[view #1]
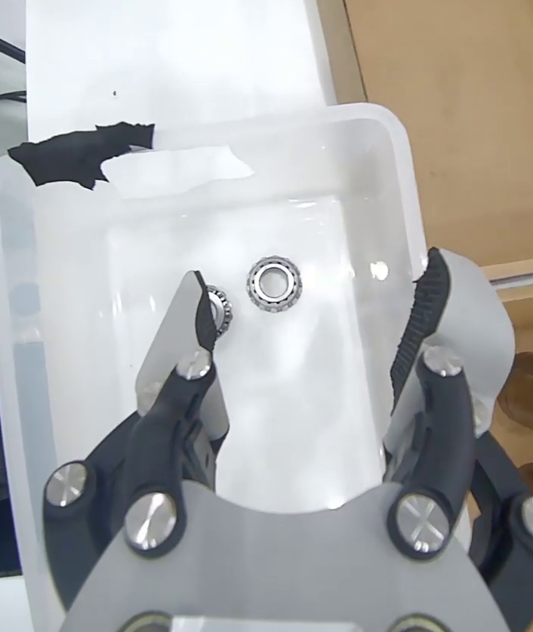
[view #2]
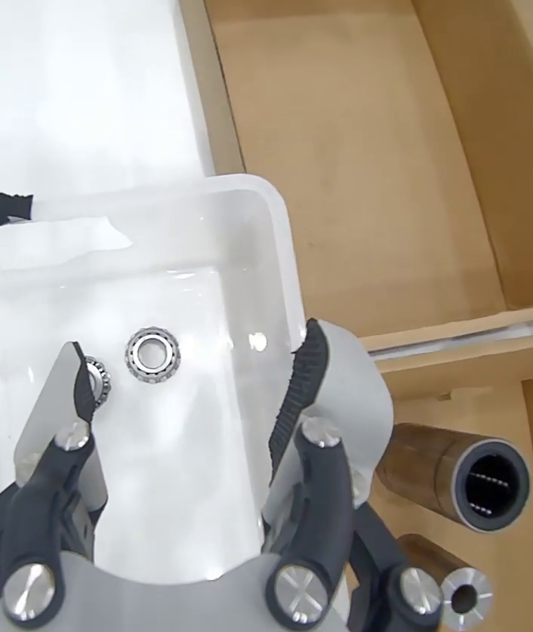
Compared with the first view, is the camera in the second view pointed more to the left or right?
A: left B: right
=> B
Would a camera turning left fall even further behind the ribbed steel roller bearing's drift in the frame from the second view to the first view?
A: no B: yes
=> B
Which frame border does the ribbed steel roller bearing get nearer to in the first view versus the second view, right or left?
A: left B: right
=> B
